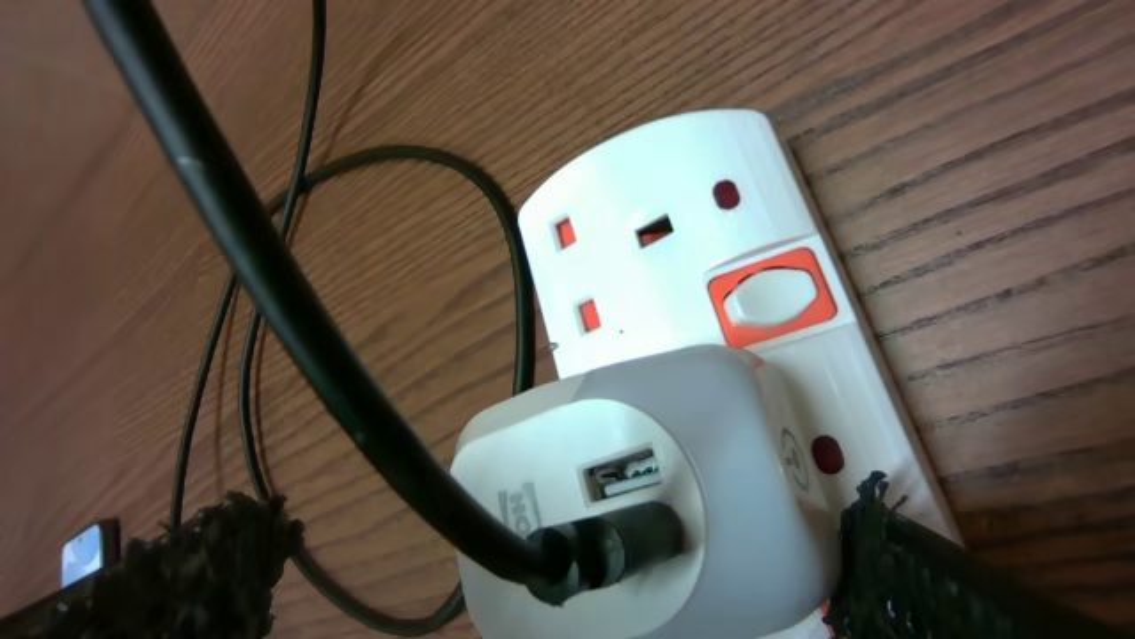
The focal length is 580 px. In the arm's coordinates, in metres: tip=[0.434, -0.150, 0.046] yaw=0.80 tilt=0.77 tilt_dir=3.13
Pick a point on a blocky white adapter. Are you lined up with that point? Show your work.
Blocky white adapter: at (641, 480)
Where the gripper would land, going straight down: (561, 528)
Offset right in the image ≈ 0.015 m
Offset up in the image ≈ 0.009 m
Image right, in the arm's axes = (cos(yaw), sin(yaw)) = (cos(0.80), sin(0.80)) = (0.697, 0.717)
Image up, in the arm's axes = (-sin(yaw), cos(yaw)) = (-0.717, 0.697)
Move = offset right × image right + offset up × image up = 0.015 × (0.697, 0.717) + 0.009 × (-0.717, 0.697) = (0.004, 0.017) m
Goal = tip + move = (0.434, -0.150) + (0.004, 0.017) = (0.438, -0.133) m
Distance to move = √(0.004² + 0.017²) = 0.017 m
Lined up (within 0.02 m)? 0.017 < 0.02, so yes
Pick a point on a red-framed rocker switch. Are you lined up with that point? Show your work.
Red-framed rocker switch: at (772, 297)
Where the gripper would land, going straight down: (561, 528)
Offset right in the image ≈ 0.026 m
Offset up in the image ≈ 0.041 m
Image right, in the arm's axes = (cos(yaw), sin(yaw)) = (cos(0.80), sin(0.80)) = (0.697, 0.717)
Image up, in the arm's axes = (-sin(yaw), cos(yaw)) = (-0.717, 0.697)
Move = offset right × image right + offset up × image up = 0.026 × (0.697, 0.717) + 0.041 × (-0.717, 0.697) = (-0.011, 0.047) m
Goal = tip + move = (0.434, -0.150) + (-0.011, 0.047) = (0.423, -0.103) m
Distance to move = √((-0.011)² + 0.047²) = 0.048 m
Lined up (within 0.02 m)? 0.048 ≥ 0.02, so no
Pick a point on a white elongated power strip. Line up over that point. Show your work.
White elongated power strip: at (712, 196)
Where the gripper would land, going straight down: (561, 528)
Offset right in the image ≈ 0.014 m
Offset up in the image ≈ 0.063 m
Image right, in the arm's axes = (cos(yaw), sin(yaw)) = (cos(0.80), sin(0.80)) = (0.697, 0.717)
Image up, in the arm's axes = (-sin(yaw), cos(yaw)) = (-0.717, 0.697)
Move = offset right × image right + offset up × image up = 0.014 × (0.697, 0.717) + 0.063 × (-0.717, 0.697) = (-0.035, 0.054) m
Goal = tip + move = (0.434, -0.150) + (-0.035, 0.054) = (0.399, -0.096) m
Distance to move = √((-0.035)² + 0.054²) = 0.064 m
Lined up before moving (within 0.02 m)? 0.064 ≥ 0.02, so no
